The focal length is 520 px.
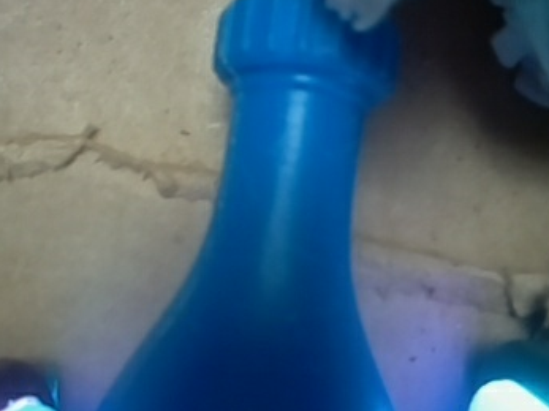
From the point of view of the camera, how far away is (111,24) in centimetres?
6.3

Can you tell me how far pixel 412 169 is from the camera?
0.07 metres

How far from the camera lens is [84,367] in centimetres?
6.1

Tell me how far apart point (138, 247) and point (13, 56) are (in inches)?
1.11

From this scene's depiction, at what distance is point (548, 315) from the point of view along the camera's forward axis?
0.07m

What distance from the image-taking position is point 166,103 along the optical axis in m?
0.06

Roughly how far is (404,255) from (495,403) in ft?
0.07

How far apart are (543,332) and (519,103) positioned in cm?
2.9

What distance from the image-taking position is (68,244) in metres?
0.06

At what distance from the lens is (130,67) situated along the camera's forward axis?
0.06 metres

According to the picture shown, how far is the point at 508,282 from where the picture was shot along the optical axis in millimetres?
66

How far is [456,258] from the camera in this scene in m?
0.07

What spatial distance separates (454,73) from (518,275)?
2.7cm

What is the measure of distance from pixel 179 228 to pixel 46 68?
25 mm

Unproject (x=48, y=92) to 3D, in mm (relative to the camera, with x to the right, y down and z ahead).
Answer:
(-27, -14, 62)

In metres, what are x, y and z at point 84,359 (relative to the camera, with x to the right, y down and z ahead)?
(-0.023, 0.019, 0.061)

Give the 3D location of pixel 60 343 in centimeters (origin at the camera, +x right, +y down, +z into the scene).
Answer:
(-2.6, 1.7, 6.1)

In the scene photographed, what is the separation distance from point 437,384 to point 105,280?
0.04 m
